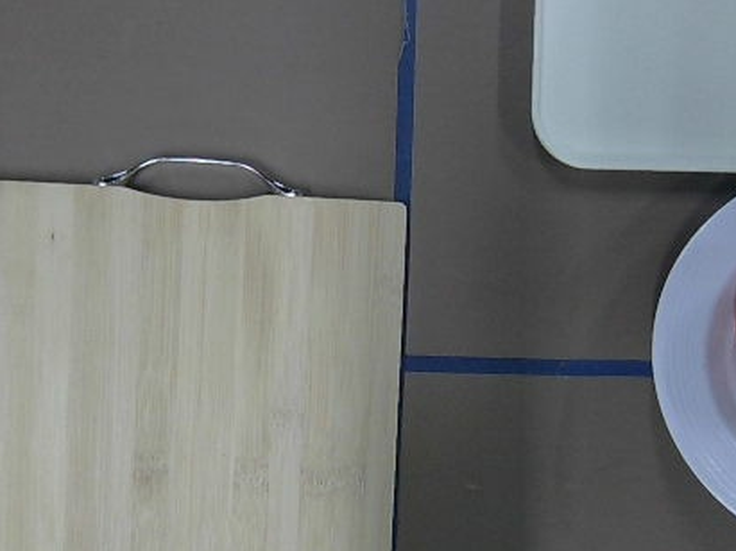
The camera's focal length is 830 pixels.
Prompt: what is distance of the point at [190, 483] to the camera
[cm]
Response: 48.5 centimetres

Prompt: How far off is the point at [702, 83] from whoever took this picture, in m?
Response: 0.497 metres

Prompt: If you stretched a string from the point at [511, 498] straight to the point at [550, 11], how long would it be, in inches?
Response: 11.5 inches

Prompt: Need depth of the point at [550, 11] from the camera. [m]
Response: 0.491 metres

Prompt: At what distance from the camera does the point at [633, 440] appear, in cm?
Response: 50.3 centimetres

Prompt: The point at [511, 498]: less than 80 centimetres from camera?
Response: yes

